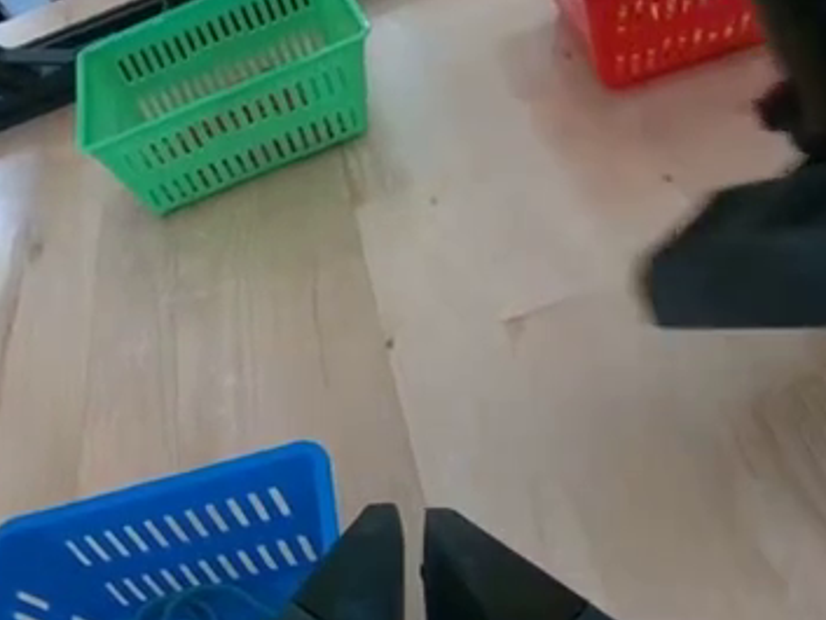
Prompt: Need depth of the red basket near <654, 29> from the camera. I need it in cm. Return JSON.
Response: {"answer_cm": 33.5}

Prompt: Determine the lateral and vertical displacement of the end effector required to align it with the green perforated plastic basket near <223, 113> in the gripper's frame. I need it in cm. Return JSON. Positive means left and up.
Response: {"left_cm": 6.8, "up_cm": 6.1}

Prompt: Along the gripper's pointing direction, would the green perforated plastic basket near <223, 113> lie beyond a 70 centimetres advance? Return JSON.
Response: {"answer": false}

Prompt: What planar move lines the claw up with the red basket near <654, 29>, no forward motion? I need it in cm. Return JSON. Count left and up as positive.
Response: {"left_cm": -12.7, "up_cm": 9.6}

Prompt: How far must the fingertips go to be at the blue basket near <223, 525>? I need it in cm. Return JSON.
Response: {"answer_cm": 14.1}

